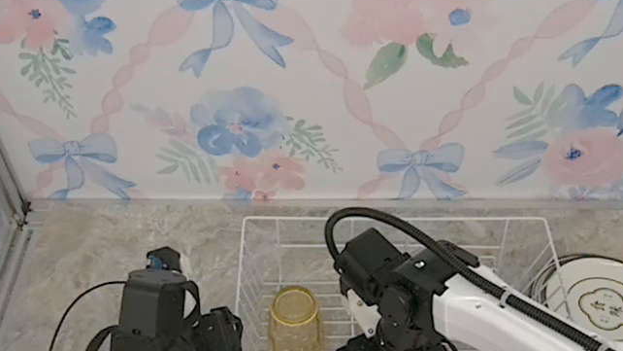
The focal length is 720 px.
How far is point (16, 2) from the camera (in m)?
0.985
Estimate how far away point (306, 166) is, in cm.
121.3
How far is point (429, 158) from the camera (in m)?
1.203
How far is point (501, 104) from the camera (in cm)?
111.2
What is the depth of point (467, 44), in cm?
103.5
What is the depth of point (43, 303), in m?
1.104
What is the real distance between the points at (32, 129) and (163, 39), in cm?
28.2
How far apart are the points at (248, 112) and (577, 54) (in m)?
0.497
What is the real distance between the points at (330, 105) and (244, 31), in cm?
17.4
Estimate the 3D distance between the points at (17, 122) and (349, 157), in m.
0.529
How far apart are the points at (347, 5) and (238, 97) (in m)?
0.220
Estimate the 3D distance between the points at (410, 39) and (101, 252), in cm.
58.1
